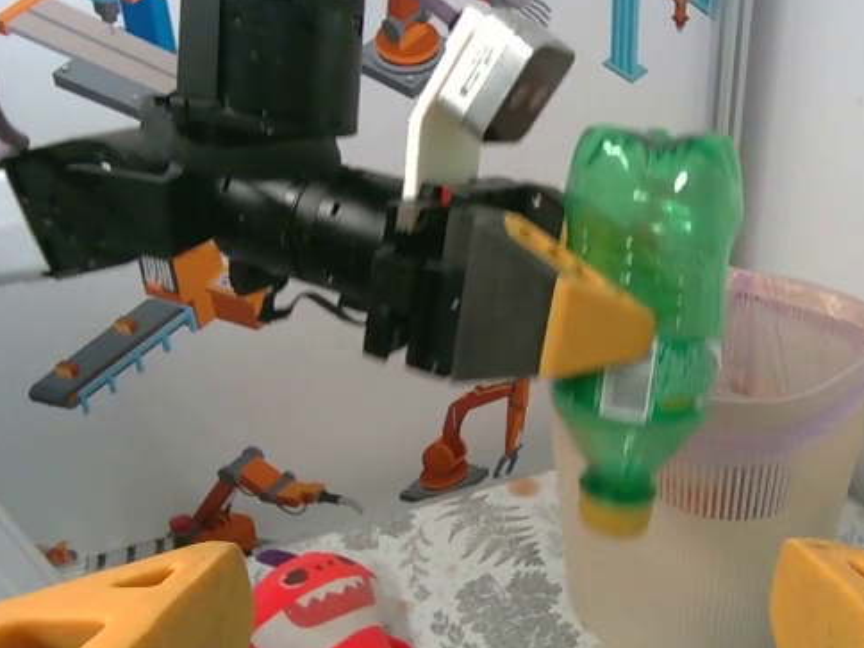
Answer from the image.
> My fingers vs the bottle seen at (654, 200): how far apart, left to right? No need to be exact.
5 cm to the right
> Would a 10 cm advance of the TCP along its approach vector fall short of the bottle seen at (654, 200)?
yes
